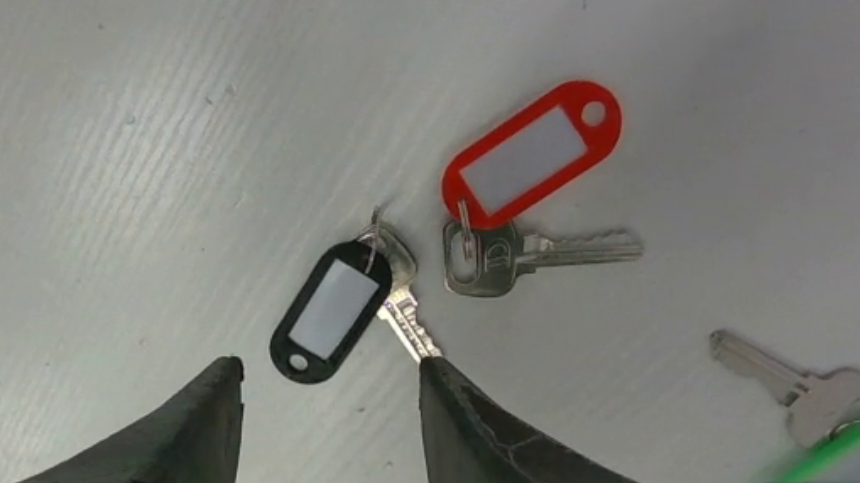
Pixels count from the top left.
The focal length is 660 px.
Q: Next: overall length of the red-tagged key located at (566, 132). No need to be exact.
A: 5 cm
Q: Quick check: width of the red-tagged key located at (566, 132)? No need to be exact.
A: 2 cm
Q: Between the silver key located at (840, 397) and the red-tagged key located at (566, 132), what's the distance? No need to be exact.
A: 11 cm
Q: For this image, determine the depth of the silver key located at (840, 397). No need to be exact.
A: 18 cm
